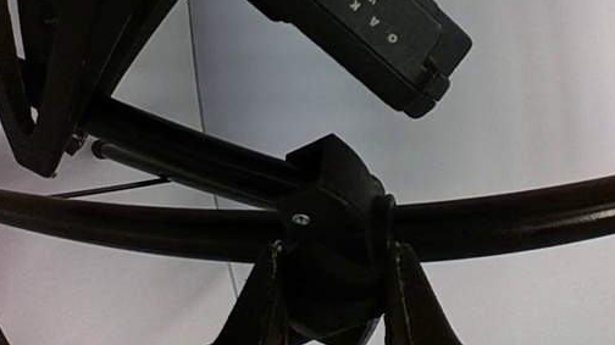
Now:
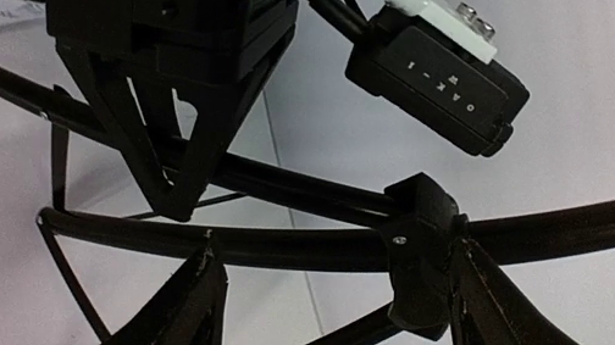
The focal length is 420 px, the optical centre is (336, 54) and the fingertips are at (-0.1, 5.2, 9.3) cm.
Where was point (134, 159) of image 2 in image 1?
out of view
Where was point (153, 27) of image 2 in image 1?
out of view
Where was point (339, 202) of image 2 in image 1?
[235, 169]
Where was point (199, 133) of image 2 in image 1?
[58, 44]
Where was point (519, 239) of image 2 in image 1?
[460, 227]
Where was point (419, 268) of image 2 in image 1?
[327, 259]
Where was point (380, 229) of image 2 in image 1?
[277, 205]
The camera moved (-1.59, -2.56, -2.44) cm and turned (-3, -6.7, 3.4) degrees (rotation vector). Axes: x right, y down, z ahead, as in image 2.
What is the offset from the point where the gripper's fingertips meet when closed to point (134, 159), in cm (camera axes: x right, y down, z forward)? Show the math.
In image 1: out of view, so can't triangulate
Depth ≈ 13.4 cm
Right of the camera ≈ -7.2 cm
Down from the camera ≈ 3.7 cm
From the fingertips = (right, down, depth) − fingertips = (-7.2, 3.7, 13.4) − (-0.1, 5.2, 9.3) = (-7.1, -1.5, 4.1) cm
Between the fingers? no
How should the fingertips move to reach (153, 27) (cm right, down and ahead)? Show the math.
In image 1: out of view, so can't triangulate
Depth ≈ 8.8 cm
Right of the camera ≈ -4.1 cm
Down from the camera ≈ -0.6 cm
From the fingertips = (right, down, depth) − fingertips = (-4.1, -0.6, 8.8) − (-0.1, 5.2, 9.3) = (-4.0, -5.8, -0.5) cm
Between the fingers? no
